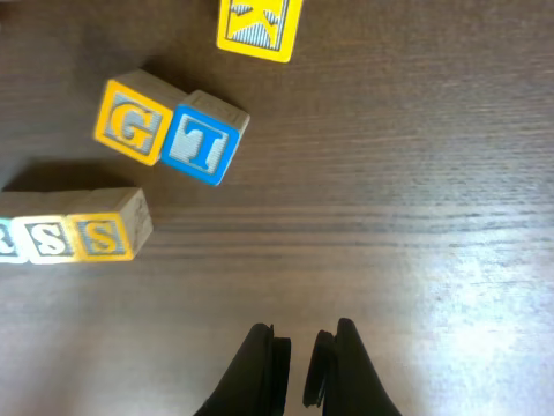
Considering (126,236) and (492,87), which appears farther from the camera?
(126,236)

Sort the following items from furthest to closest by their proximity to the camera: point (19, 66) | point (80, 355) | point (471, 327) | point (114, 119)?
point (80, 355) > point (471, 327) > point (19, 66) > point (114, 119)

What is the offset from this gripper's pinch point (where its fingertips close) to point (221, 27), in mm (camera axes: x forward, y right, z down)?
(50, -22, -105)

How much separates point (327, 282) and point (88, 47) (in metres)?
0.19

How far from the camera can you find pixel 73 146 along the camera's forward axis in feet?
0.68

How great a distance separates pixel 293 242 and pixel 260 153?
59mm

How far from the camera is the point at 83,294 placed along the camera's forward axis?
0.26 metres

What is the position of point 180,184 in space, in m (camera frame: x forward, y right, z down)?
(0.214, -0.055, -0.013)

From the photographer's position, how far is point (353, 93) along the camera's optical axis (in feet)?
0.60

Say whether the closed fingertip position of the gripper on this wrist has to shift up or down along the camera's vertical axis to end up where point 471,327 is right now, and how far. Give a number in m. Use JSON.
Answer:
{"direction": "down", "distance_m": 0.046}

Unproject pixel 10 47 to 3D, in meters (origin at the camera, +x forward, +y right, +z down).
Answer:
(0.184, -0.132, -0.079)

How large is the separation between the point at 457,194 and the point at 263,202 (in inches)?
4.22

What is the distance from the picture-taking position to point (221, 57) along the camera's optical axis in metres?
0.18

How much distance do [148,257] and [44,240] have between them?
60mm

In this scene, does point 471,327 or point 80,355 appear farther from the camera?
point 80,355

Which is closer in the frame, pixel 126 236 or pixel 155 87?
pixel 155 87

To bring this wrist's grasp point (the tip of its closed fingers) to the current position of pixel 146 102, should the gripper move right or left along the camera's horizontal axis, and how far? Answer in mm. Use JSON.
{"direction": "left", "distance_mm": 57}

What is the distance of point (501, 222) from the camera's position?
0.21 metres

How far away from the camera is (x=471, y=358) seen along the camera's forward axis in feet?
0.87

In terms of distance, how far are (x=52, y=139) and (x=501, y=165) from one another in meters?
0.24

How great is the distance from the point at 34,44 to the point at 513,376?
36.6cm

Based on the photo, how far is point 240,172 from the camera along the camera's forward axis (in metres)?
0.21

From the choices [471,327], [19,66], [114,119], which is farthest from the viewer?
[471,327]

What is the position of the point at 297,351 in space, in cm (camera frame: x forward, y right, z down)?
(27.4, 1.5, 10.5)

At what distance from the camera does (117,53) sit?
182 mm

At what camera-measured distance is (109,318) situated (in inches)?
10.69

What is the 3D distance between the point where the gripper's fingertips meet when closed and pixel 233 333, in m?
0.19
